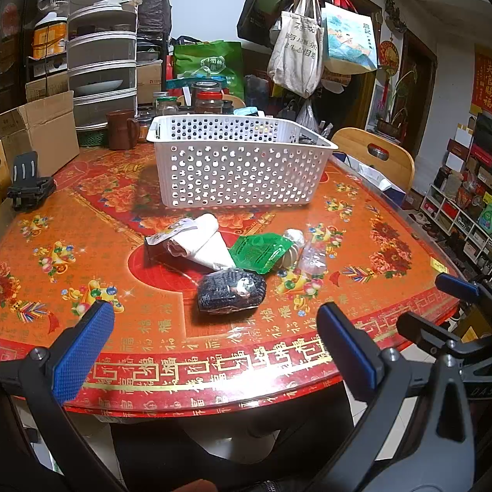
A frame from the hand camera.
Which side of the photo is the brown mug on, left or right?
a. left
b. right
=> a
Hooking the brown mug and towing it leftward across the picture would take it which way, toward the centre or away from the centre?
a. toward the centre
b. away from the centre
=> b
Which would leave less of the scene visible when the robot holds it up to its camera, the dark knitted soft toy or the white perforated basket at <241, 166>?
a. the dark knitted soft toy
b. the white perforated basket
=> b
